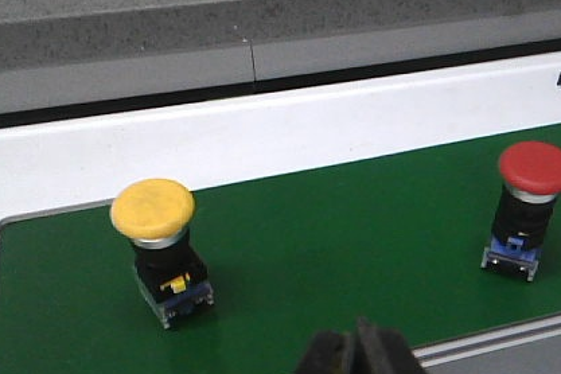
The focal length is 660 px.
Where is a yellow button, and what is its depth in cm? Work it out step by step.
Pixel: (154, 207)
Edges: (110, 209), (193, 209)
Size in the image = 193 - 110 = 83 px
Real size ≈ 3.7 cm
Distance from the camera = focal length · real size / size in the image = 660 · 3.7 / 83 = 29.4 cm
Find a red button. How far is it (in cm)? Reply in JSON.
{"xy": [536, 167], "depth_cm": 33.9}
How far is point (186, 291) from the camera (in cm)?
34.7
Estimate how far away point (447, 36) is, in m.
0.619
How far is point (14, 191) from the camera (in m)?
0.518
